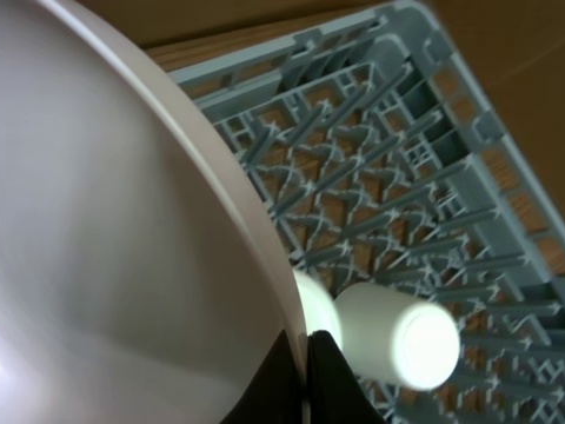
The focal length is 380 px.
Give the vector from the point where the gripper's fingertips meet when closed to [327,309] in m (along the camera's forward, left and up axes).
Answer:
(0.165, -0.026, -0.032)

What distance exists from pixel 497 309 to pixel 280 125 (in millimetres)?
298

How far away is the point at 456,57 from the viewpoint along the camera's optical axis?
355 mm

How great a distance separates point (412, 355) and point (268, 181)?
0.192m

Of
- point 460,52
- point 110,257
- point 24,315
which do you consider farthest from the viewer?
point 460,52

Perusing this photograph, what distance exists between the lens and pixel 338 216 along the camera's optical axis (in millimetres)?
374

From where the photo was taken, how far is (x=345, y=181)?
1.252 feet

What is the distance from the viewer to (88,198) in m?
0.112

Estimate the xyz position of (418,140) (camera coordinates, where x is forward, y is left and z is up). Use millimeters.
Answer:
(415, -151, 79)

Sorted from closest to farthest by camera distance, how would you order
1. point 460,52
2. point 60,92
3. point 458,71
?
point 60,92 → point 458,71 → point 460,52

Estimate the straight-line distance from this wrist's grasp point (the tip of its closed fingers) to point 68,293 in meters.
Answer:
0.086

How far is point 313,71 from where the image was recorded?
1.209 ft

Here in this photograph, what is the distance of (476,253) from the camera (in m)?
0.411

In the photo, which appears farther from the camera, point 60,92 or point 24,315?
point 24,315

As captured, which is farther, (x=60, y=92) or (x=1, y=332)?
(x=1, y=332)

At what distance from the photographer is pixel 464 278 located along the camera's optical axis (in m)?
0.407

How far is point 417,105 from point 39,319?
0.388 meters

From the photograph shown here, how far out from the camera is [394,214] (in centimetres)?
38.0

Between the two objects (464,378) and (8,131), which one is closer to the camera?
(8,131)

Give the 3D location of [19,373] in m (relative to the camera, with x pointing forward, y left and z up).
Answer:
(0.150, 0.100, -0.062)

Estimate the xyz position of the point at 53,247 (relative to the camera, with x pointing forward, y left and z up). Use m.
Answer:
(0.125, 0.072, -0.011)

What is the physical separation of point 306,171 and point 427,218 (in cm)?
14.2

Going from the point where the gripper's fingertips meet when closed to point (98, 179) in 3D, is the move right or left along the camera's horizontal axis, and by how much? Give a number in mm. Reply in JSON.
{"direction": "left", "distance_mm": 56}

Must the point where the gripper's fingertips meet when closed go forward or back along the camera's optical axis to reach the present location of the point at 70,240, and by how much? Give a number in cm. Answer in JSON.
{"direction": "forward", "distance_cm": 2.7}

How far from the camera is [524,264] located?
382 mm

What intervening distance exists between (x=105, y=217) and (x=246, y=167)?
236 millimetres

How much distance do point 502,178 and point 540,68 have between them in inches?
7.36
